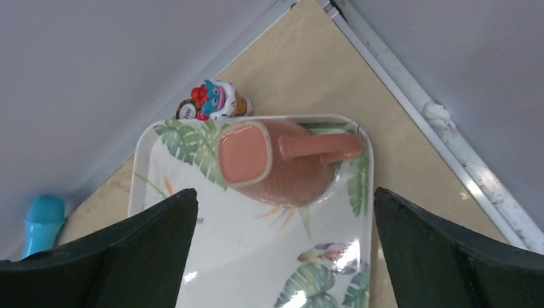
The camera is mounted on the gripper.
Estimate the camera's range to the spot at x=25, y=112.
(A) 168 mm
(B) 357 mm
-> B
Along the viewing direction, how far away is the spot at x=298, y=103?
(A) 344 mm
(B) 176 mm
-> A
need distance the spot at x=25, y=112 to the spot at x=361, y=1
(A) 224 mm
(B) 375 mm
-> B
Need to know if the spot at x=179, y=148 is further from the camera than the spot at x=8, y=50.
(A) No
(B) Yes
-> B
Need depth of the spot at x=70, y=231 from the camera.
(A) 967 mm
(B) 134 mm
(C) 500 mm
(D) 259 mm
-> C
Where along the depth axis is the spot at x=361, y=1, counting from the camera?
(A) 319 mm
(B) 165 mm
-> A
